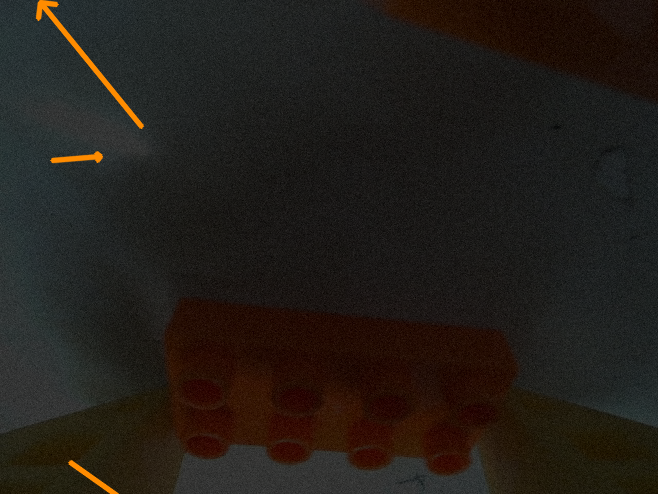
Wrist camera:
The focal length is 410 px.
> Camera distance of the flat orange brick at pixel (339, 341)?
2.8 in
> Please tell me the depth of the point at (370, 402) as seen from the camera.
2.8 in
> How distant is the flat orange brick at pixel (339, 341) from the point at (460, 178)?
1.3 in
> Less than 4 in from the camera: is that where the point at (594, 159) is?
yes
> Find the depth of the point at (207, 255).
2.8 in
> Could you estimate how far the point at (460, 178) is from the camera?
2.5 in
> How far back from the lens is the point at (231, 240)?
2.7 in
